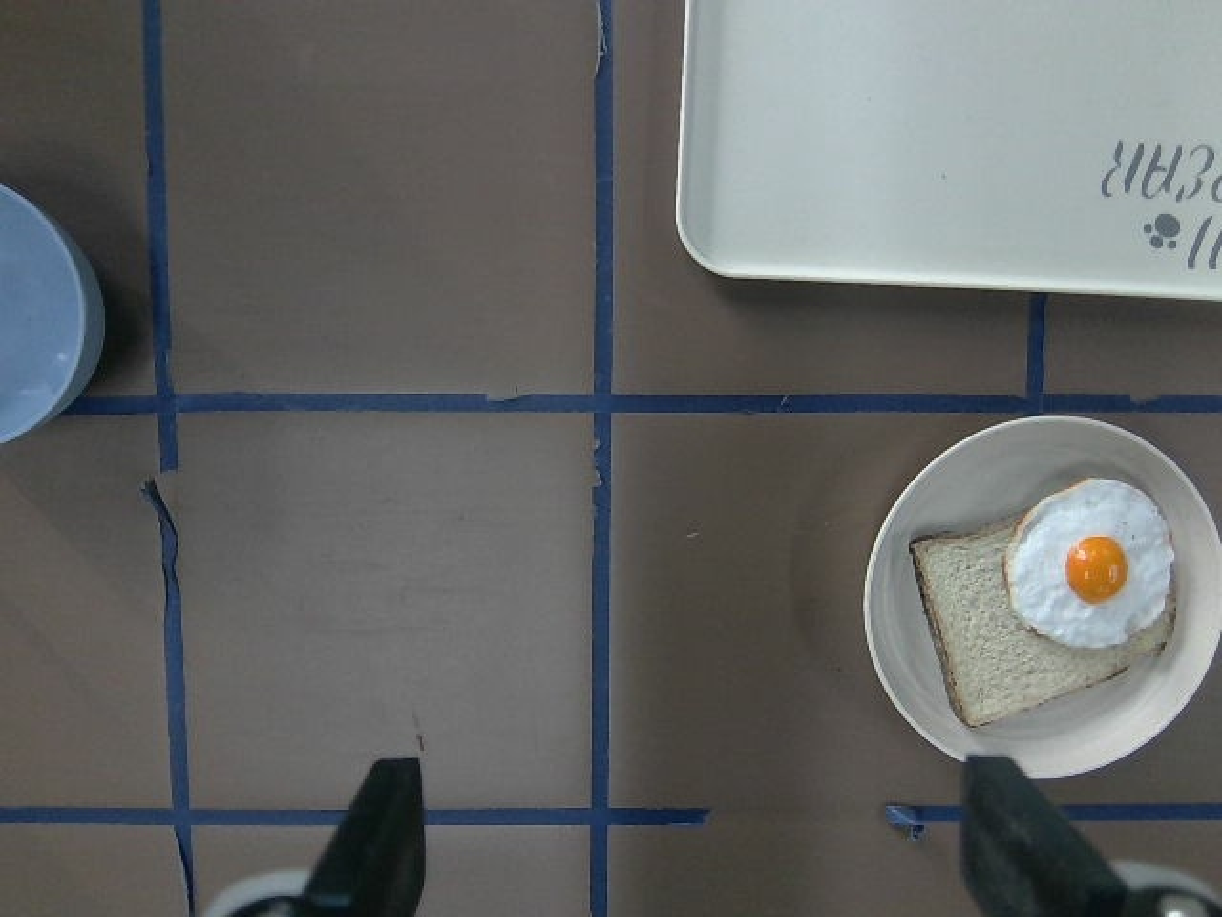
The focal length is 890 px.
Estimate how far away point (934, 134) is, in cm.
47.8
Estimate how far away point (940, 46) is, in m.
0.474
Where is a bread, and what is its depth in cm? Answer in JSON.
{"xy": [1003, 669], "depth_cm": 48.7}
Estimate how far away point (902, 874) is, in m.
0.518
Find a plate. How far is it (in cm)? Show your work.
Pixel: (986, 478)
Opposite edges: (1043, 417), (1043, 776)
Span in pixels = 776 - 417 = 359 px
Physical span: about 19.8 cm
Distance from the camera = focal length * physical span / span in pixels = 890 * 19.8 / 359 = 49.1 cm
